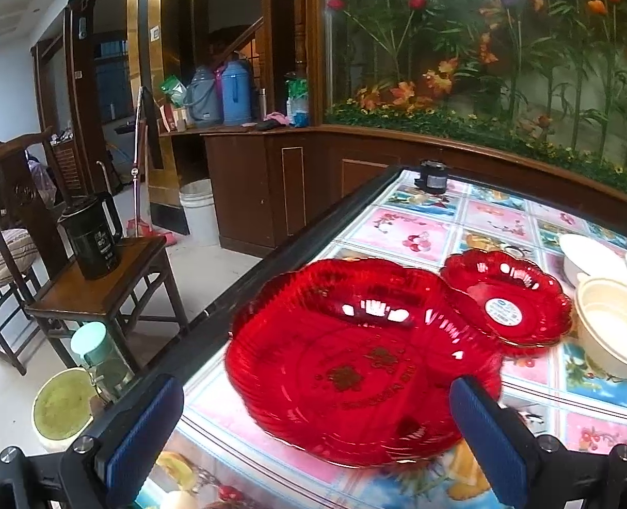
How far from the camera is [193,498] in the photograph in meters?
0.14

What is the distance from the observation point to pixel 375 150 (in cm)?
136.9

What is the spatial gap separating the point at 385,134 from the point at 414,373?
1.25 metres

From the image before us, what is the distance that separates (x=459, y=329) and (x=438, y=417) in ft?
0.28

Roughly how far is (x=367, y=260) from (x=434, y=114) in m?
1.17

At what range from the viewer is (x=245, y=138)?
1459mm

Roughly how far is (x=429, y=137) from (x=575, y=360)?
1.19m

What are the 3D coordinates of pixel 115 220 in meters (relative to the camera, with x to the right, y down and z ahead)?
(-0.670, -0.128, 0.927)

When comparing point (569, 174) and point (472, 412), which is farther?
point (569, 174)

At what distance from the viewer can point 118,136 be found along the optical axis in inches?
133.00

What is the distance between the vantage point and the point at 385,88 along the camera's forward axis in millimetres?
1264

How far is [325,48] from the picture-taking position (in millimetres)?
1273

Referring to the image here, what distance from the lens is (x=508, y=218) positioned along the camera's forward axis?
19.90 inches

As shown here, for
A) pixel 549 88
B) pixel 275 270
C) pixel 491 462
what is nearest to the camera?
pixel 491 462

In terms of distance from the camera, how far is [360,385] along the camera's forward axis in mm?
230

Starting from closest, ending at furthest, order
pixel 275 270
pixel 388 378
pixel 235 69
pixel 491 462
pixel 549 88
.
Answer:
pixel 491 462 → pixel 388 378 → pixel 275 270 → pixel 549 88 → pixel 235 69

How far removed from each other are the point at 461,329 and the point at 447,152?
116.3cm

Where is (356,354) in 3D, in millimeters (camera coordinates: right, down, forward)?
(37, 84, 258)

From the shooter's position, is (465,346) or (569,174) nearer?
(465,346)

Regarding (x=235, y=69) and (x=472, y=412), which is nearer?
(x=472, y=412)

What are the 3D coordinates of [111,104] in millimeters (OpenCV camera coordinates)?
(-2904, -2245, 3560)

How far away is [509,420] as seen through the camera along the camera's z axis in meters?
0.07

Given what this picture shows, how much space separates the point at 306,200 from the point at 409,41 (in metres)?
0.94
